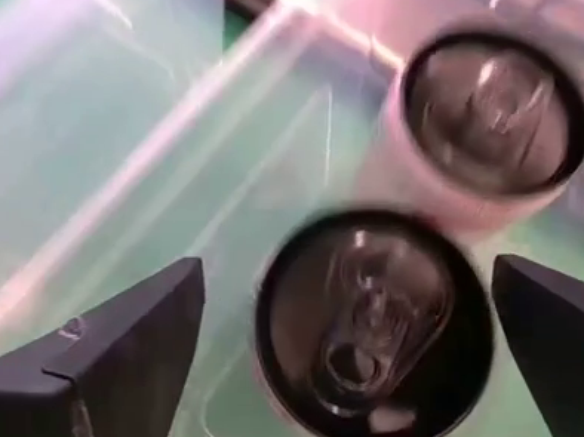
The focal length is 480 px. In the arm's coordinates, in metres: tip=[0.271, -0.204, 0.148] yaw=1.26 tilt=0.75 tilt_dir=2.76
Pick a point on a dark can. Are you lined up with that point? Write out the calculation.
Dark can: pixel (374, 325)
Spot straight below the gripper: (358, 291)
Gap right in the image ≈ 0.003 m
Gap up in the image ≈ -0.007 m
Image right, in the arm's axes = (cos(yaw), sin(yaw)) = (cos(1.26), sin(1.26)) = (0.306, 0.952)
Image up, in the arm's axes = (-sin(yaw), cos(yaw)) = (-0.952, 0.306)
Move = gap right · image right + gap up · image up = 0.003 · (0.306, 0.952) + (-0.007) · (-0.952, 0.306) = (0.008, 0.001) m
Goal = tip + move = (0.271, -0.204) + (0.008, 0.001) = (0.279, -0.203) m
Length of the move = √(0.008² + 0.001²) = 0.008 m
Lined up (within 0.02 m)? 0.008 < 0.02, so yes
